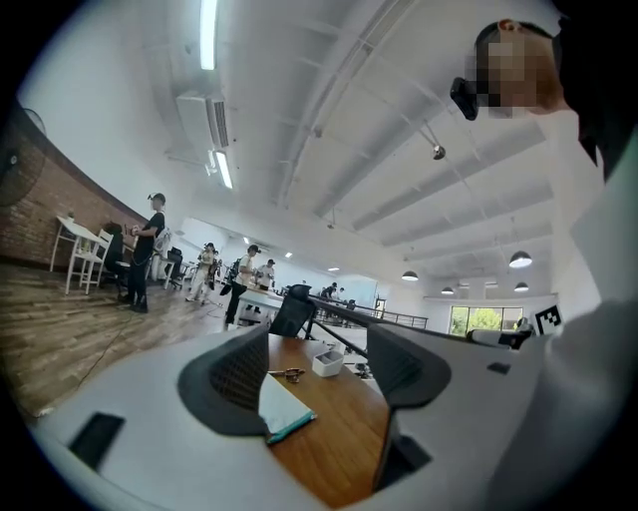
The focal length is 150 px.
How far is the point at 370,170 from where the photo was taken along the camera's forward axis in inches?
101.45

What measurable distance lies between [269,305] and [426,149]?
3.619 meters

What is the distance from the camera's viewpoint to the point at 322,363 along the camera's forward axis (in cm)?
56.3

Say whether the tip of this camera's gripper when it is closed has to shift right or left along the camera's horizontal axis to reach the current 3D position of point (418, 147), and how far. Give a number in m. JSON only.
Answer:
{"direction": "right", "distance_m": 1.686}

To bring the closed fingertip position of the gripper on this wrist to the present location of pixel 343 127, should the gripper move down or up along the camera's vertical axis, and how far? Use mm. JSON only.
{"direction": "up", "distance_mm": 2074}

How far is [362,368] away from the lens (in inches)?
181.47

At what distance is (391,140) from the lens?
2.037 metres

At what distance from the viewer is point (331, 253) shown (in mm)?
4955

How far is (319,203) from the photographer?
4.262 m

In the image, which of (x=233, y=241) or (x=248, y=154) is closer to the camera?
(x=248, y=154)

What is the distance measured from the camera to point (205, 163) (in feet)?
7.733

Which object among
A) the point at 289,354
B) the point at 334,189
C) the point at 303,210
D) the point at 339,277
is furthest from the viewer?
the point at 339,277

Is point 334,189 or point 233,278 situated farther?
point 334,189

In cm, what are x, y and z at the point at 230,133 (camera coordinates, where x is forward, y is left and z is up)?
(215.1, 167.6, 224.8)

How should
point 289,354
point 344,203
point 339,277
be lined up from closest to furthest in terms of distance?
point 289,354 → point 344,203 → point 339,277

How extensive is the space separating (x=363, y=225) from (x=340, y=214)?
0.840 metres

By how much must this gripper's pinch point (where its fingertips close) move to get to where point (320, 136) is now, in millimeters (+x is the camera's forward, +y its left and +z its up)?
(1979, -9, 1937)

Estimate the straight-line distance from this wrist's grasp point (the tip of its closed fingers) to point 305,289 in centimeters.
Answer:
146.3

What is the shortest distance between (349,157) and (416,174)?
1419mm

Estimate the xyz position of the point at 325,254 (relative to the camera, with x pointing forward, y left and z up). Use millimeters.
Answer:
(4893, -196, -65)

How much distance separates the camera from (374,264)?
17.782 feet

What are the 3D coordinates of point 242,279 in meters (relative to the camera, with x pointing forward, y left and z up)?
(2.761, 1.519, -0.555)

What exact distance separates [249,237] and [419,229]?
5163 mm

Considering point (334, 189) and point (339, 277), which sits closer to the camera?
point (334, 189)

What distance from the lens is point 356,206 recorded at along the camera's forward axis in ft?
13.541

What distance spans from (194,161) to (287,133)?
2.056 meters

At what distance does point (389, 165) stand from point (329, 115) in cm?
133.1
